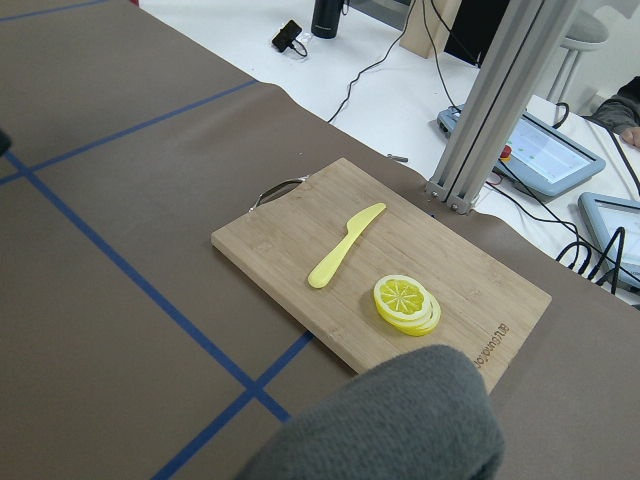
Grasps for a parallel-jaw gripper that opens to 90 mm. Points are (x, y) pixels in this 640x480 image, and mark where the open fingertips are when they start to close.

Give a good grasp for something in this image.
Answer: [[366, 289], [443, 329]]

